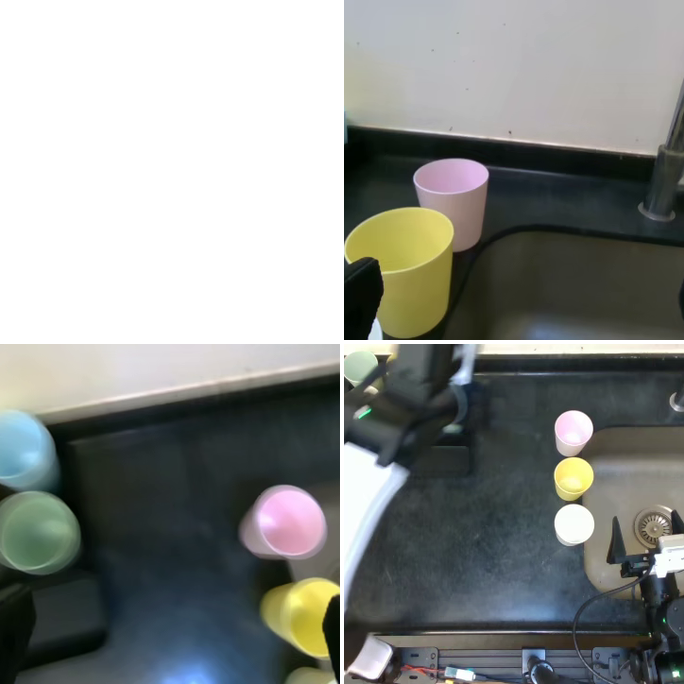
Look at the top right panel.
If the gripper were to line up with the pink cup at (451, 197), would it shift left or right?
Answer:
left
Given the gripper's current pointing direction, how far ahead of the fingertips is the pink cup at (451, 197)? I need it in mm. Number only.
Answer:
172
